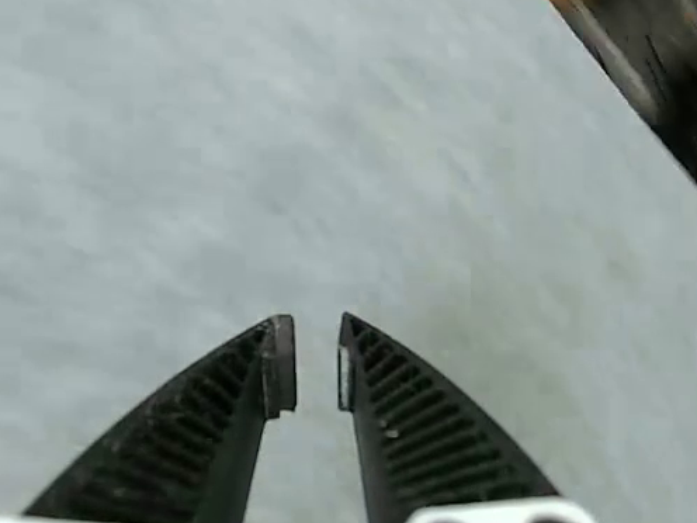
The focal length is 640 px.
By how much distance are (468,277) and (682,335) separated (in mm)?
125

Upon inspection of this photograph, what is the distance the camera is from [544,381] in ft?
1.01

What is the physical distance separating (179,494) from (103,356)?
17.2cm

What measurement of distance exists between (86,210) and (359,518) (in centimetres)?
16.7

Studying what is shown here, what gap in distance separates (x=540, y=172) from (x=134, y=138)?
0.626ft

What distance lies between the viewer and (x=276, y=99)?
0.27m

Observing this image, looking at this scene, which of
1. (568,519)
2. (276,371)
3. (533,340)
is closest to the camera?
(568,519)

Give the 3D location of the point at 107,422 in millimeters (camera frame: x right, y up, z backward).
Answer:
(-91, -61, -241)

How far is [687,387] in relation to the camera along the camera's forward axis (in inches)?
13.25

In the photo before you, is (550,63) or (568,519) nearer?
(568,519)

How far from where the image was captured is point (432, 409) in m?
0.10

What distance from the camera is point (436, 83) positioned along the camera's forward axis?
0.30 m

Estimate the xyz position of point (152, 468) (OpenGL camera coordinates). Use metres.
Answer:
(-0.027, -0.028, -0.088)

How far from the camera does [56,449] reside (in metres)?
0.23

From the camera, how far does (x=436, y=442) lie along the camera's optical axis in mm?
96

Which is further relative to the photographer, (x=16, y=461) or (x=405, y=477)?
(x=16, y=461)

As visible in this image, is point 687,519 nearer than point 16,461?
No

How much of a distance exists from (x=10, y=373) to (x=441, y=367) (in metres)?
0.17

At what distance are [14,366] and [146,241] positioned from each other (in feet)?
0.21

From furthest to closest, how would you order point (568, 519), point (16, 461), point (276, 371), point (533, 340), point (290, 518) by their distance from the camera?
point (533, 340) → point (290, 518) → point (16, 461) → point (276, 371) → point (568, 519)

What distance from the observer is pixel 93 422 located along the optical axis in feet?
0.79

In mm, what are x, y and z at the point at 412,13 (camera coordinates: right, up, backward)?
(30, 117, -298)

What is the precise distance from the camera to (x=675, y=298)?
1.107ft
